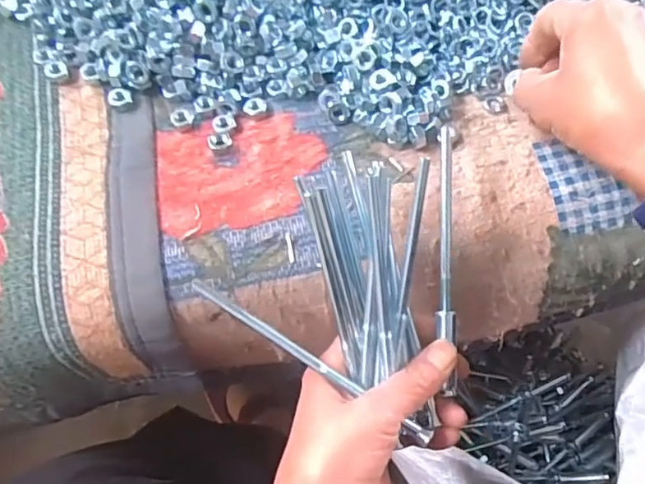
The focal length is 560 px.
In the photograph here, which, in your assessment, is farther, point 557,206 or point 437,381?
point 557,206

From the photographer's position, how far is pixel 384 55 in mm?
354

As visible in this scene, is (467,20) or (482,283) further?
(467,20)

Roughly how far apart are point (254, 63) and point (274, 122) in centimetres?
4.0

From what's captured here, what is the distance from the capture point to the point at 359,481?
252mm

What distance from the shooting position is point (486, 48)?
1.197ft

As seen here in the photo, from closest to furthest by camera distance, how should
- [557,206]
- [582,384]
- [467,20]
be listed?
[557,206] → [467,20] → [582,384]

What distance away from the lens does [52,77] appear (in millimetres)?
393

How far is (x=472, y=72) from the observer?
1.188 feet

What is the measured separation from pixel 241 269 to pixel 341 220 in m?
0.077

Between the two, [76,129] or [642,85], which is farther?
[76,129]

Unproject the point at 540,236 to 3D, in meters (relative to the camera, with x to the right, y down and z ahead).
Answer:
(0.130, -0.003, 0.321)

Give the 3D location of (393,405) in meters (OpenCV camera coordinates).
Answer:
(0.035, 0.080, 0.265)

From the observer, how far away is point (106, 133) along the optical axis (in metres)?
0.376

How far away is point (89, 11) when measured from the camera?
15.19 inches

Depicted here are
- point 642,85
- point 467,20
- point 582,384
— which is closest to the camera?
point 642,85

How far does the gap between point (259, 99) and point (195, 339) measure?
0.511ft

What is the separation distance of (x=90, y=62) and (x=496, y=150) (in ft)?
0.864

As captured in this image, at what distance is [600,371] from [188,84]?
1.590 ft

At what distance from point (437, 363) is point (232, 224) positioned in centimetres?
14.4

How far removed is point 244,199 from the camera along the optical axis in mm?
348

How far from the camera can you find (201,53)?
1.232 feet

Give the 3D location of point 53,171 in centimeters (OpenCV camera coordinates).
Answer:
(-15.7, -4.0, 36.3)
